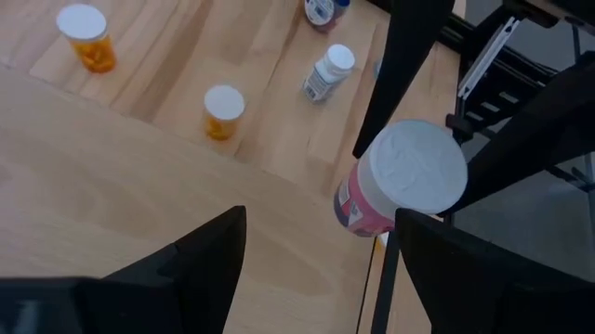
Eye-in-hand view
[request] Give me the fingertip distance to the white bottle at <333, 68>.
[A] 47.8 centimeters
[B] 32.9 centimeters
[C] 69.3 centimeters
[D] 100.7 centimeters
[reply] B
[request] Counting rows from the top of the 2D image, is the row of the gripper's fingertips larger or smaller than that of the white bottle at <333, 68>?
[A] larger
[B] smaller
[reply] A
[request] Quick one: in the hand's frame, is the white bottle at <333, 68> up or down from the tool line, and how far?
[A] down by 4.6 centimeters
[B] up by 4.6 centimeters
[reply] B
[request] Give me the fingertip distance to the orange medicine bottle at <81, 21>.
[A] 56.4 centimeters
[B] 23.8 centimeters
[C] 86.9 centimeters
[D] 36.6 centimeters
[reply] D
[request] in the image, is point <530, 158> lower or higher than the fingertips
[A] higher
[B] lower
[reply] A
